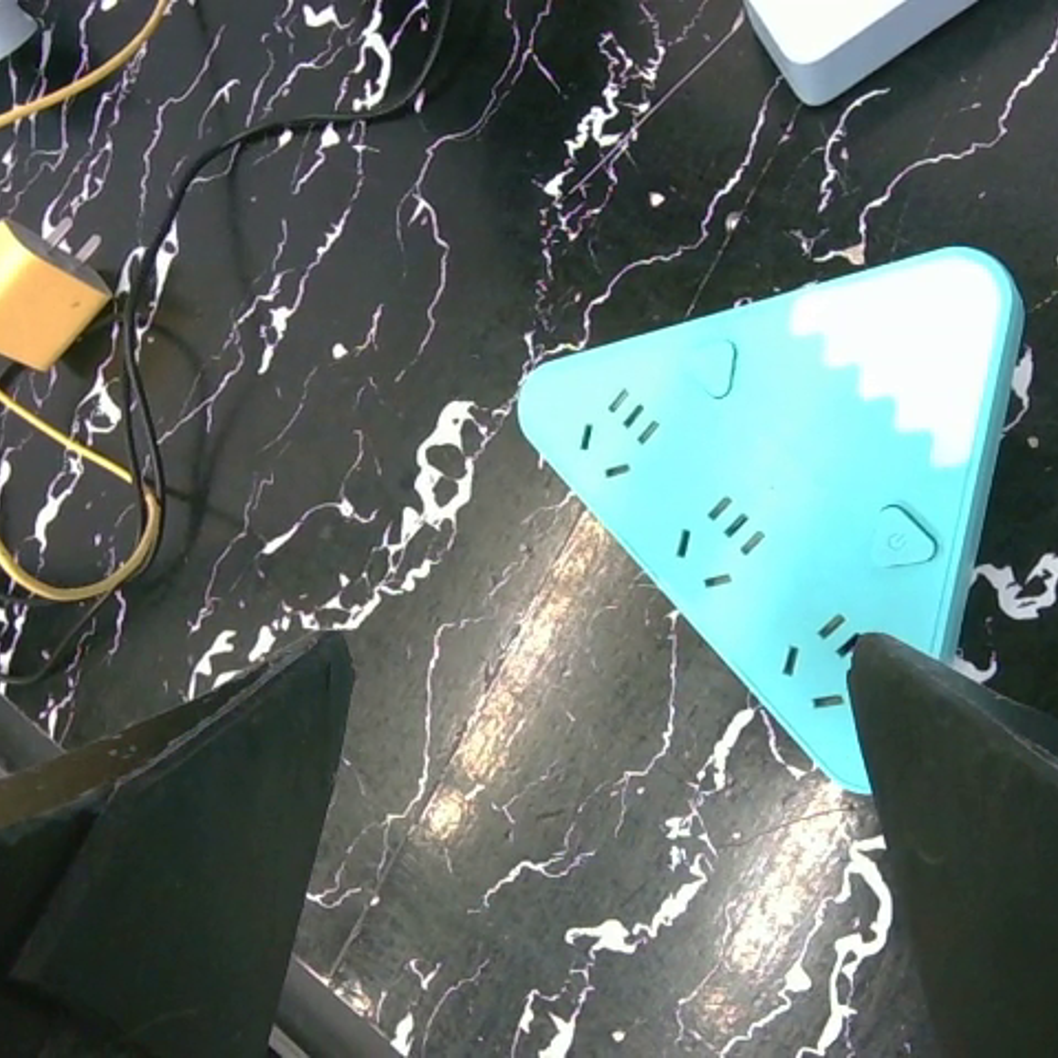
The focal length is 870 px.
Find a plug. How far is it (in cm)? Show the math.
Location: (23, 296)
Edge pixels: (11, 222), (32, 366)
Apparent size = √((32 - 11)² + (366 - 222)²) = 146 px
True size ≈ 5.5 cm
Depth = focal length × true size / apparent size = 870 × 5.5 / 146 = 32.8 cm
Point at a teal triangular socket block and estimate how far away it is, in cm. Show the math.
Location: (783, 452)
Edge pixels: (675, 603), (1018, 299)
Apparent size = √((1018 - 675)² + (603 - 299)²) = 458 px
True size ≈ 11.1 cm
Depth = focal length × true size / apparent size = 870 × 11.1 / 458 = 21.1 cm
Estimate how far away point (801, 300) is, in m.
0.215
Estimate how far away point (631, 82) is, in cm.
28.3
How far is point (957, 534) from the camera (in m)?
0.202
